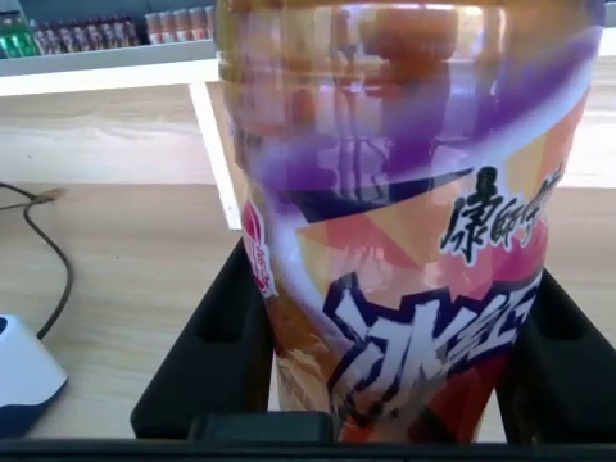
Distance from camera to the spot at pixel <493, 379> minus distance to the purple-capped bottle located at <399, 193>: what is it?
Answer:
0.9 inches
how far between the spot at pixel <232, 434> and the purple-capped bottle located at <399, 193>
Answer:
1.7 inches
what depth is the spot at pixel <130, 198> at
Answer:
22.6 inches
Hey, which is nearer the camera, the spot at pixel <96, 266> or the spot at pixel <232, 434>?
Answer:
the spot at pixel <232, 434>
